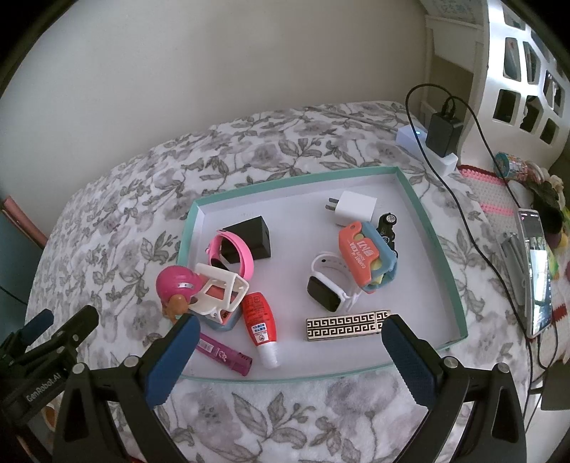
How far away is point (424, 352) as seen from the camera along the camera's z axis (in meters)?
0.068

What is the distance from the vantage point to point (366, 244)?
192 mm

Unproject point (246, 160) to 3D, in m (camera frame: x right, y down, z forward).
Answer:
(-0.073, -0.155, 0.349)

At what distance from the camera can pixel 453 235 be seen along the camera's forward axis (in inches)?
8.90

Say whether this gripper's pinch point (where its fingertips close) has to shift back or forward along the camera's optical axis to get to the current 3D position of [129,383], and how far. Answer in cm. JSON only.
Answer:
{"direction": "back", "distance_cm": 8.0}

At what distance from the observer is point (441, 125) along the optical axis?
0.224 m

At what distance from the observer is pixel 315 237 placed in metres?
0.255

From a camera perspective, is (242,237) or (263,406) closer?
(263,406)

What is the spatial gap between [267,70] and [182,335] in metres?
0.569

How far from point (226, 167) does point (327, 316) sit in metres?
0.296

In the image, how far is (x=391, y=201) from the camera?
0.263 metres

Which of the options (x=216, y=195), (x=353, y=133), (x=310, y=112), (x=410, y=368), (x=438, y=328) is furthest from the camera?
(x=310, y=112)

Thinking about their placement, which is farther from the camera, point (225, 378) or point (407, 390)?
point (225, 378)

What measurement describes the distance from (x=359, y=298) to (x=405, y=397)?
0.379 feet

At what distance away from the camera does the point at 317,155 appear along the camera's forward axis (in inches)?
13.16

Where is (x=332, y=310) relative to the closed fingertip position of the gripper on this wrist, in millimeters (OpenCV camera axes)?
(41, 20, 71)

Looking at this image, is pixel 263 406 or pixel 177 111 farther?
pixel 177 111

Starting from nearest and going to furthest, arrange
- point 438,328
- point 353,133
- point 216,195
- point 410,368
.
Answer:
1. point 410,368
2. point 438,328
3. point 216,195
4. point 353,133

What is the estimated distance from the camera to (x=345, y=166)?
0.313m

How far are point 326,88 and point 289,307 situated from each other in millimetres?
523

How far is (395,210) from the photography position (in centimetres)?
25.5

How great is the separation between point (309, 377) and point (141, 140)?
2.417 ft

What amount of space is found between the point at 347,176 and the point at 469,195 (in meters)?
0.210

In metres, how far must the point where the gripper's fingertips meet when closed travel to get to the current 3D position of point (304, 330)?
0.088

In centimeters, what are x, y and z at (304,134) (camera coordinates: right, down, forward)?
(2.9, -22.4, 37.8)

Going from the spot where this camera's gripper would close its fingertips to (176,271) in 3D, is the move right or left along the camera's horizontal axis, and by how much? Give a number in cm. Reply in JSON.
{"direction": "left", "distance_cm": 9.8}

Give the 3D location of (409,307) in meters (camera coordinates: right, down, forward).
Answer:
(0.124, 0.058, 0.195)
